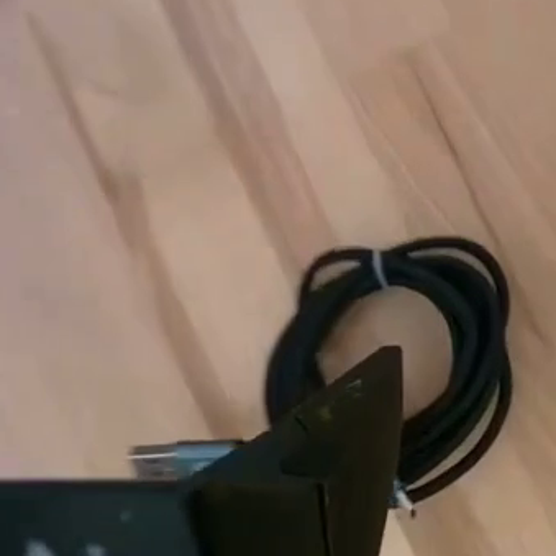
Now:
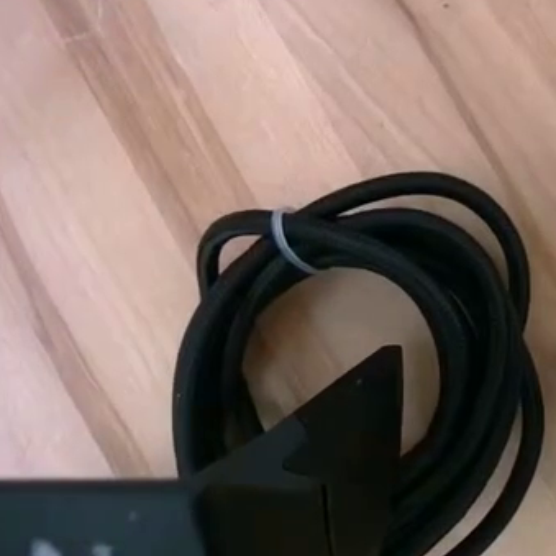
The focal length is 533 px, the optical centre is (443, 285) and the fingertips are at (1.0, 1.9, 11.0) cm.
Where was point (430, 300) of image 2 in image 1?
[449, 312]
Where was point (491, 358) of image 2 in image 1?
[483, 348]
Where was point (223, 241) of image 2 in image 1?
[326, 266]
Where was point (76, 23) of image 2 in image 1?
[225, 112]
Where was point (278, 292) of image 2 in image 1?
[351, 302]
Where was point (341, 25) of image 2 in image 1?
[403, 137]
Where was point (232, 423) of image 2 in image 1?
[302, 389]
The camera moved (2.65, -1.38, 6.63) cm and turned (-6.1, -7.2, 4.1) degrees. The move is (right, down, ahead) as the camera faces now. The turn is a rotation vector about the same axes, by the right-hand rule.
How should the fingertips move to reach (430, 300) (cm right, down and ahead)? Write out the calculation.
In image 1: (449, 312)
Lens distortion: small
With the camera's turn undone = (449, 312) rotated by (6.1, 7.2, -4.1) degrees = (516, 252)
Disparity in x = 516 − 430 = 86 px
Pixels from centre = 516 − 443 = 73 px
Depth = (focal length × move right − pixels from centre × move ahead) / disparity = (533 × 2.65 − 73 × 6.63) / 86 = (1412.45 − 483.99) / 86 = 928.46 / 86 = 10.8 cm
Right of the camera = (x − centre x) × depth / focal length = (430 − 443) × 10.8 / 533 = -0.3 cm
Down from the camera = (y − centre y) × depth / focal length = (300 − 285) × 10.8 / 533 = 0.3 cm
From the fingertips = (right, down, depth) − fingertips = (-0.3, 0.3, 10.8) − (1.0, 1.9, 11.0) = (-1.3, -1.6, -0.2) cm
Between the fingers? maybe
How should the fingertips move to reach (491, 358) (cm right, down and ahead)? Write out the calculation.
In image 1: (483, 348)
Lens distortion: small
With the camera's turn undone = (483, 348) rotated by (6.1, 7.2, -4.1) degrees = (553, 286)
Disparity in y = 286 − 358 = -72 px
Pixels from centre = 286 − 285 = 1 px
Depth = (focal length × move down − pixels from centre × move ahead) / disparity = (533 × (-1.38) − 1 × 6.63) / (-72) = (-735.54 − 6.63) / (-72) = -742.17 / (-72) = 10.3 cm
Right of the camera = (x − centre x) × depth / focal length = (491 − 443) × 10.3 / 533 = 0.9 cm
Down from the camera = (y − centre y) × depth / focal length = (358 − 285) × 10.3 / 533 = 1.4 cm
From the fingertips = (right, down, depth) − fingertips = (0.9, 1.4, 10.3) − (1.0, 1.9, 11.0) = (-0.1, -0.5, -0.7) cm
Between the fingers? yes
